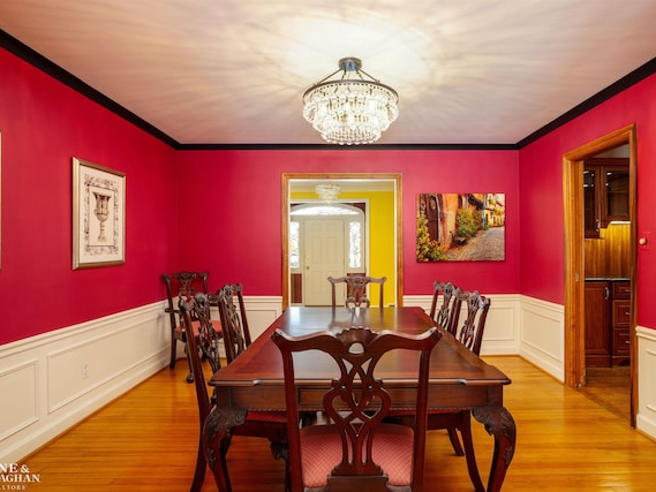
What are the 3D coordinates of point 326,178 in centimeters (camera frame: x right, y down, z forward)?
(-1, -79, 476)

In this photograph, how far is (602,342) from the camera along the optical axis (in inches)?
167

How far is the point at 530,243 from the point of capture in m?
4.54

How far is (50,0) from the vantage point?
2.07 metres

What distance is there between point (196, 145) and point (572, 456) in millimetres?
4520

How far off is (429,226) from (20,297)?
3814mm

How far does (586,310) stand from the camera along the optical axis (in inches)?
166

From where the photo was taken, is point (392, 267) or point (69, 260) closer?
point (69, 260)

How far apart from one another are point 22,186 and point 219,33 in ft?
5.03

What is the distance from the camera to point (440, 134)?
4.36m

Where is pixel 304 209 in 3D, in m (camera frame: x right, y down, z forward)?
(-0.48, -0.78, 8.68)

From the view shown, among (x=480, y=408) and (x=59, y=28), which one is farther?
(x=59, y=28)

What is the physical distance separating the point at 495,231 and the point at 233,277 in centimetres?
310

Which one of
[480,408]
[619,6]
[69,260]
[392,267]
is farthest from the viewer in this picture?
[392,267]

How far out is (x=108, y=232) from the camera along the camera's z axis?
3.50 meters

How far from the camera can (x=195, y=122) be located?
399 cm

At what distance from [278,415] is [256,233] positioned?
3.07 meters

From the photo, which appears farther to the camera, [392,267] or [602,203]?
[392,267]

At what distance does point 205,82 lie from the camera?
119 inches

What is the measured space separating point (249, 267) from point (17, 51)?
9.43ft

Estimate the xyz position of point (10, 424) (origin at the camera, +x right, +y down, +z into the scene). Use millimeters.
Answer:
(-1845, 1040, 2440)

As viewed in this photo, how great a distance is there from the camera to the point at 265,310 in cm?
481

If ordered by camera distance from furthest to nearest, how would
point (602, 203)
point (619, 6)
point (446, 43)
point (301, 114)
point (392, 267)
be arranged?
point (392, 267), point (602, 203), point (301, 114), point (446, 43), point (619, 6)
